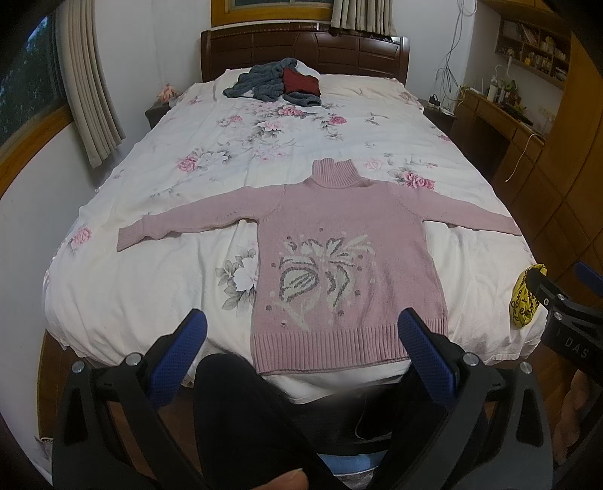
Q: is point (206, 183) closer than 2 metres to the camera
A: Yes
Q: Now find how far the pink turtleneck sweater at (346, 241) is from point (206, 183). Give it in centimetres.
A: ~47.2 centimetres
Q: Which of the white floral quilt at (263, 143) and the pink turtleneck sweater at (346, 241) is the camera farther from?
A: The white floral quilt
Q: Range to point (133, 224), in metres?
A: ~0.535 metres
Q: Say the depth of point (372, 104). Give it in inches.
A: ~46.9 inches
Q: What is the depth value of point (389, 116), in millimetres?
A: ~1085 millimetres
